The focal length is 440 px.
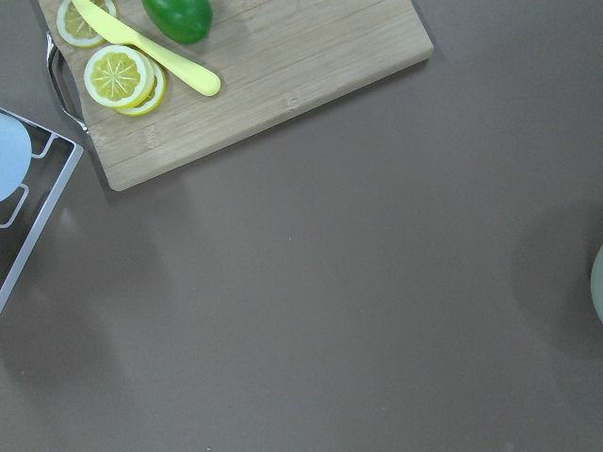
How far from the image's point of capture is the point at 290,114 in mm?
410

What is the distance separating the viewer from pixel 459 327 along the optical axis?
397 mm

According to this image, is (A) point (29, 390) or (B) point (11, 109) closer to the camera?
(A) point (29, 390)

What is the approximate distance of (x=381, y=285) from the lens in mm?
403

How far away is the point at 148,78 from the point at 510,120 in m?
0.338

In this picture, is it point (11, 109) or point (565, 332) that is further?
point (11, 109)

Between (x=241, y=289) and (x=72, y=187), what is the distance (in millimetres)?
191

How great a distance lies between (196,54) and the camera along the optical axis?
0.414 meters

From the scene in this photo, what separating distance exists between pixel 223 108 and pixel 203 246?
13.0 centimetres

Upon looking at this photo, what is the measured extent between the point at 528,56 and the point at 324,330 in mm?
326

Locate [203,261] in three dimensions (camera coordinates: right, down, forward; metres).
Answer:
(-0.092, 0.031, 0.410)

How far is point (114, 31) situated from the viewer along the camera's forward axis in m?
0.410

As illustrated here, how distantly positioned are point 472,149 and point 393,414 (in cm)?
25.5

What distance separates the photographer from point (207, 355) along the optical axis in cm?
40.1

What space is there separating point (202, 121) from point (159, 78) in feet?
0.178

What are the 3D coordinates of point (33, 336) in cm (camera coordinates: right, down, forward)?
(-25.0, 10.1, 40.7)

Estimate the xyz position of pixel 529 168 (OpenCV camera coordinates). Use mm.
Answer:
(212, -57, 410)

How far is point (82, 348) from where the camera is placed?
40.5 centimetres

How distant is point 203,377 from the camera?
0.399 m

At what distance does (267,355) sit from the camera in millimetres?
399
